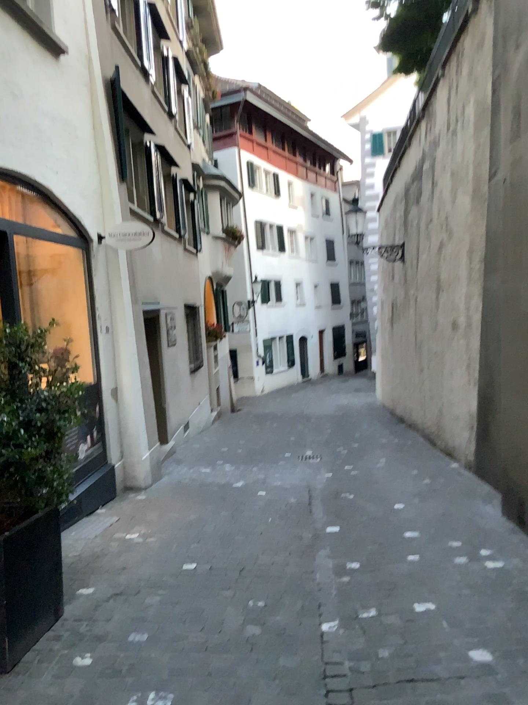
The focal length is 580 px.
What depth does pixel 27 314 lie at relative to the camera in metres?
4.43

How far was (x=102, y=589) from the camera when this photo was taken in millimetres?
3463

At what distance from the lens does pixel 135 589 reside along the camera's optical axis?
3.46 metres

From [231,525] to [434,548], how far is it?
161 centimetres

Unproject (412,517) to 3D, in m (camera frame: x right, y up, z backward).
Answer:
(1.21, -1.39, -4.70)

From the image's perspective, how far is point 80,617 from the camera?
311 cm

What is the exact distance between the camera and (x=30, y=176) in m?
4.50

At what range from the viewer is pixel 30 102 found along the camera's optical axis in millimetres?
4582

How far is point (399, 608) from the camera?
3078 millimetres

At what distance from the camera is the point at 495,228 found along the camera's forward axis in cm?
473

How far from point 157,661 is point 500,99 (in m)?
4.47

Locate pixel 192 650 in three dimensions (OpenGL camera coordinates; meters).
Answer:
(-0.33, -1.44, -2.75)

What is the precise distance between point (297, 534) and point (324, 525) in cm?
29

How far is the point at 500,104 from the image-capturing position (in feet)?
14.8

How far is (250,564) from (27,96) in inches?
152

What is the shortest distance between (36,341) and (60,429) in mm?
464

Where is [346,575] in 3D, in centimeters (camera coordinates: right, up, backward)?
(51, -142, -359)

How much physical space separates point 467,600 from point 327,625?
797mm
